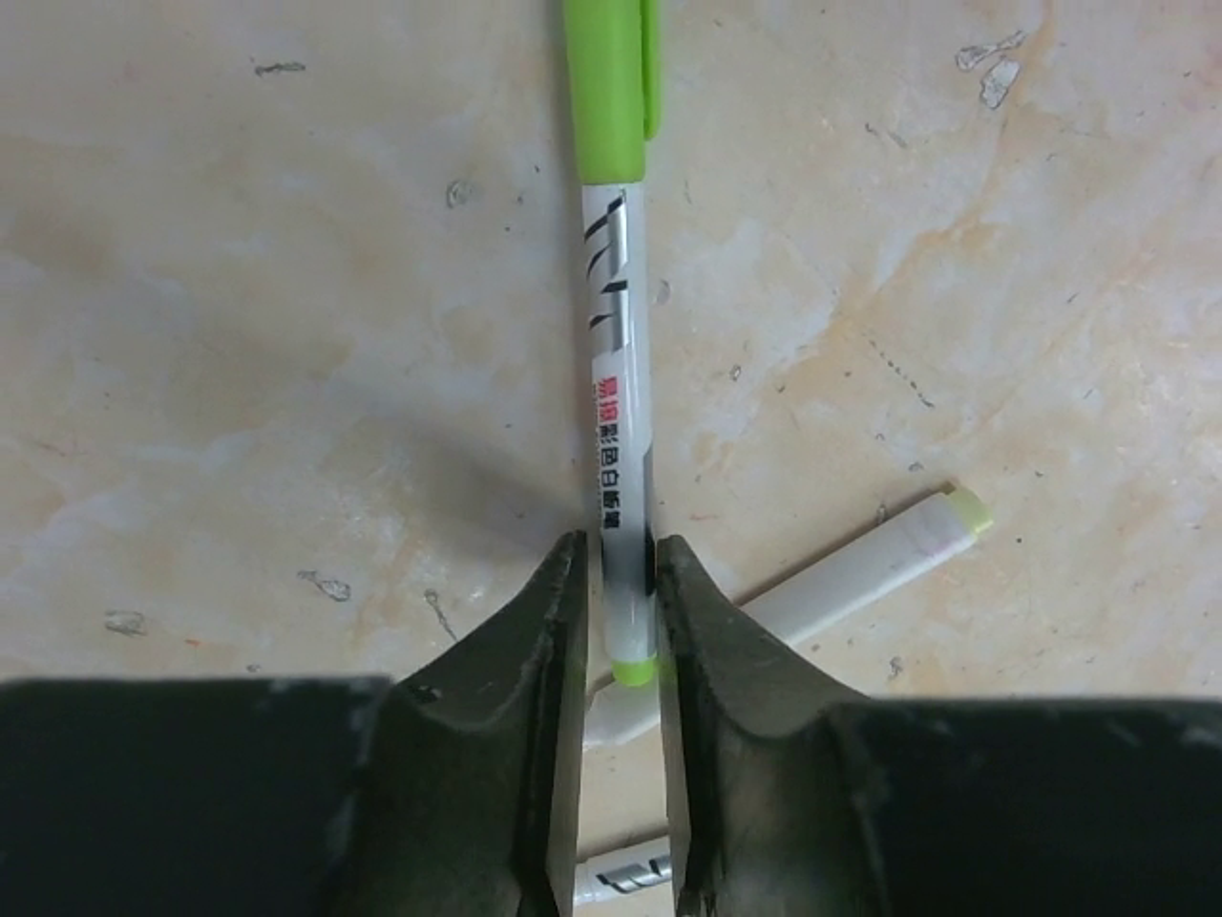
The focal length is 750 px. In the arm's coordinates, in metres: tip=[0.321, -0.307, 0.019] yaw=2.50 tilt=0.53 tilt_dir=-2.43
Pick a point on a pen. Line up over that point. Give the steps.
Pen: at (611, 344)
Spot straight below the gripper: (625, 555)
Error right in the image ≈ -0.003 m
Error up in the image ≈ 0.044 m
Image right, in the arm's axes = (cos(yaw), sin(yaw)) = (cos(2.50), sin(2.50)) = (-0.801, 0.598)
Image up, in the arm's axes = (-sin(yaw), cos(yaw)) = (-0.598, -0.801)
Move = error right × image right + error up × image up = -0.003 × (-0.801, 0.598) + 0.044 × (-0.598, -0.801) = (-0.024, -0.037) m
Goal = tip + move = (0.321, -0.307) + (-0.024, -0.037) = (0.297, -0.344) m
Distance to move = √((-0.024)² + (-0.037)²) = 0.044 m
Lined up to begin with (within 0.02 m)? 0.044 ≥ 0.02, so no
